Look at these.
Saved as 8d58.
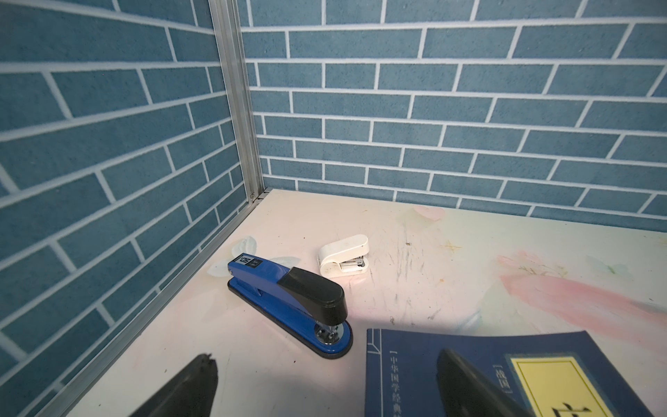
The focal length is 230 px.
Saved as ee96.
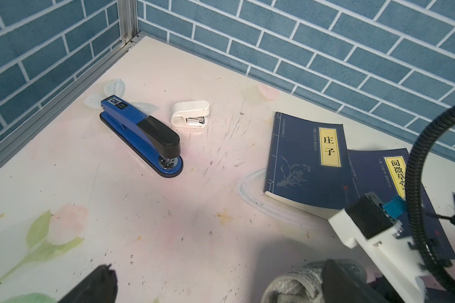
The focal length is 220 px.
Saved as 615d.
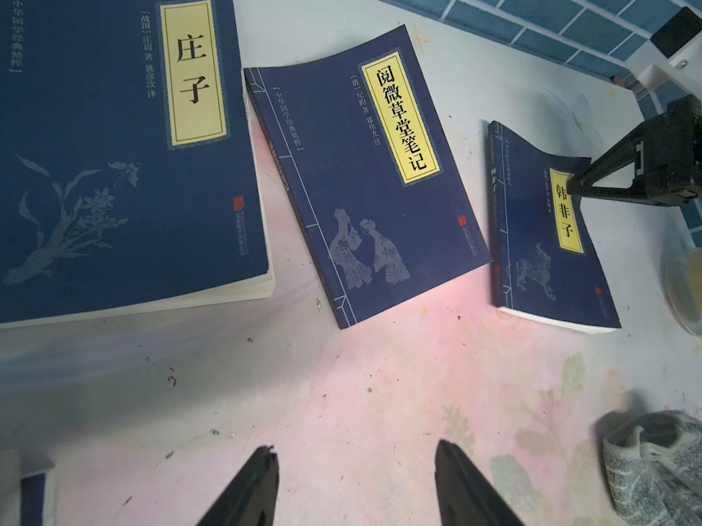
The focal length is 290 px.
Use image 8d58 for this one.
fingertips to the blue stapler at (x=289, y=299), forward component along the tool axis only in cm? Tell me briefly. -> 10.1 cm more.
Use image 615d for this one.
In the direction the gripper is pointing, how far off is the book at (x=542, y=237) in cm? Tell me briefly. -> 20.8 cm or so.
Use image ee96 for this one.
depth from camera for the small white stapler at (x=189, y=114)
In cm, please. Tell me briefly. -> Roughly 36.1 cm.
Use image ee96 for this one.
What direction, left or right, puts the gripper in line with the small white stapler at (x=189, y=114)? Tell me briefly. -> Looks like left.
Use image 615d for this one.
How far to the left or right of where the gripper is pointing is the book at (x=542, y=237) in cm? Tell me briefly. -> 17.9 cm right.
